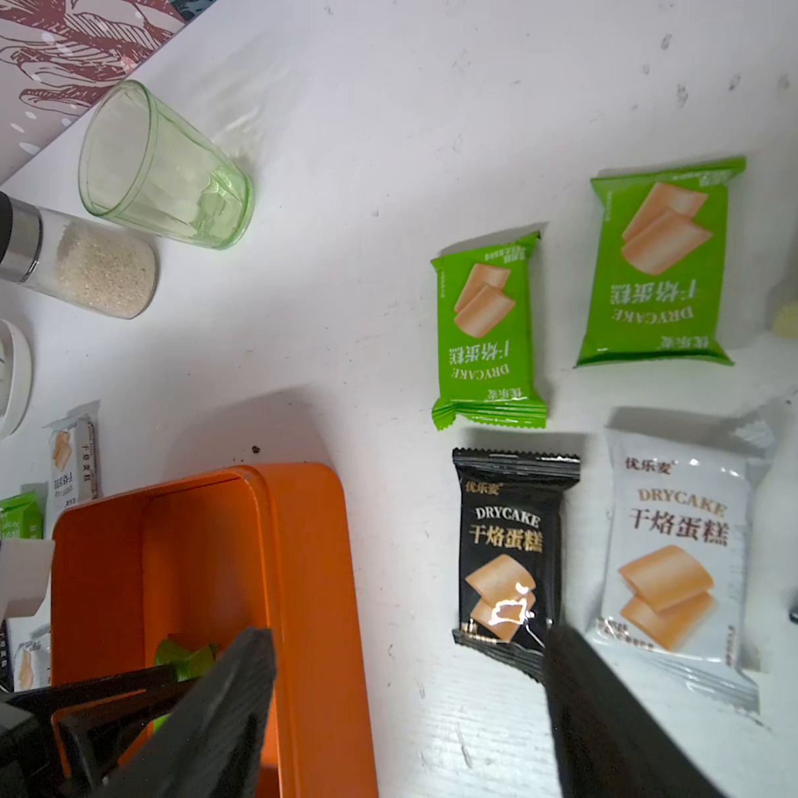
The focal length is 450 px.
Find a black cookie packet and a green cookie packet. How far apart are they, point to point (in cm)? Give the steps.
Black cookie packet: pixel (511, 483), depth ≈ 18.9 cm
Green cookie packet: pixel (662, 247), depth ≈ 17.1 cm
Offset in the image plane ≈ 10.3 cm
Depth offset = 18.9 - 17.1 = 1.8 cm
Total distance = sqrt(offset in the image plane^2 + depth offset^2) = sqrt(10.3^2 + 1.8^2) = 10.5 cm
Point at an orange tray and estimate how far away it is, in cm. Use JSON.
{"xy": [209, 555], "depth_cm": 29.0}
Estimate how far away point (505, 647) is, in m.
0.186
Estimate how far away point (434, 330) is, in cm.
23.1
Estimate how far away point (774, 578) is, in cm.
15.8
